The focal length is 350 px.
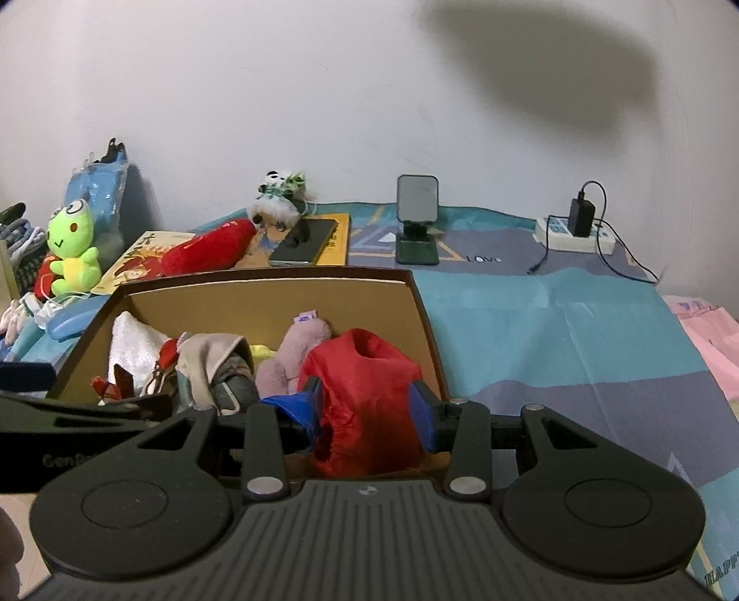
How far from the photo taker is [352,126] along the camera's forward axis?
0.561 m

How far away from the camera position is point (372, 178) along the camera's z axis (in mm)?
618

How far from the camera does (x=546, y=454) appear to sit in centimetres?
6.7

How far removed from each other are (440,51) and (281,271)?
1.515ft

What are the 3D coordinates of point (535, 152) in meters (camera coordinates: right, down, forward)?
(0.311, -0.278, 0.550)

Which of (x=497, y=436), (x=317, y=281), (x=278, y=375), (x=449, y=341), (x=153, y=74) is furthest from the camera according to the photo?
(x=153, y=74)

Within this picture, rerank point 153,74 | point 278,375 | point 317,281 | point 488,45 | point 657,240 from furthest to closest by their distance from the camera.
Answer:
1. point 657,240
2. point 153,74
3. point 488,45
4. point 317,281
5. point 278,375

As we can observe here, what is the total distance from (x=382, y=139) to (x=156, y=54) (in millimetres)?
508

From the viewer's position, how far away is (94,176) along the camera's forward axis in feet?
1.747

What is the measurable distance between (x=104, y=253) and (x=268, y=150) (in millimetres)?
385

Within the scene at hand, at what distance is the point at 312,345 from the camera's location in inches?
11.46

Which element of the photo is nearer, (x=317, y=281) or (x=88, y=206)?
(x=317, y=281)

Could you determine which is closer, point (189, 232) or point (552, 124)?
point (552, 124)

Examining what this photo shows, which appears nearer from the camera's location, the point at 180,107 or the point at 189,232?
the point at 180,107

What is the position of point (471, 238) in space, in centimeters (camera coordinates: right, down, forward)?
(18.5, -11.3, 60.0)

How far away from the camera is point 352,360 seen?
0.233m

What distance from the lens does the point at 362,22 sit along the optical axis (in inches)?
17.30

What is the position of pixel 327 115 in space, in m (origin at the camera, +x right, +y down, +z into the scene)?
(-0.074, -0.329, 0.550)

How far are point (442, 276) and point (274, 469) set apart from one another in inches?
17.97

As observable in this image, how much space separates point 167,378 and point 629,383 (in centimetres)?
48.2

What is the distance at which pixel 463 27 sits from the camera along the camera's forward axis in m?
0.428

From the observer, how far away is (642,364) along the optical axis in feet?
1.096

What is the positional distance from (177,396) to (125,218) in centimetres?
67.1
